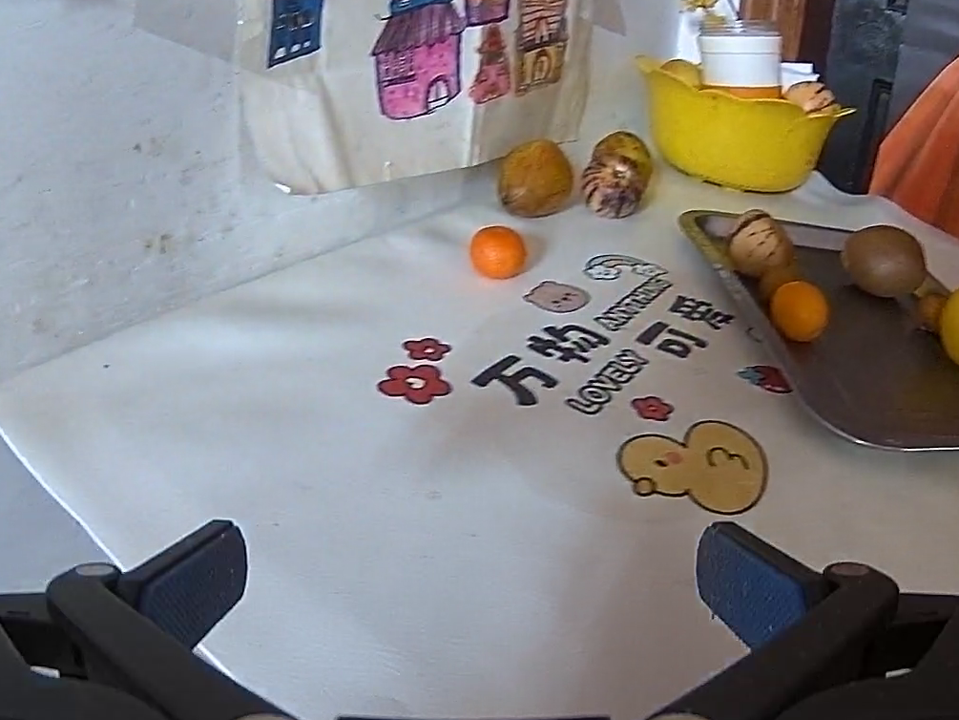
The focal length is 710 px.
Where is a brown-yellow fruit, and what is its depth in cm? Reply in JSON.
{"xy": [536, 178], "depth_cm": 48.8}
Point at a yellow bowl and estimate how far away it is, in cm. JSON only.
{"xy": [716, 135], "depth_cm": 59.0}
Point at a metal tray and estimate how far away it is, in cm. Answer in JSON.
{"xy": [875, 376], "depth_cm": 35.5}
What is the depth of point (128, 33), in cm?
27.0
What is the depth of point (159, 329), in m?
0.325
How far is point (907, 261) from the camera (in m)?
0.427
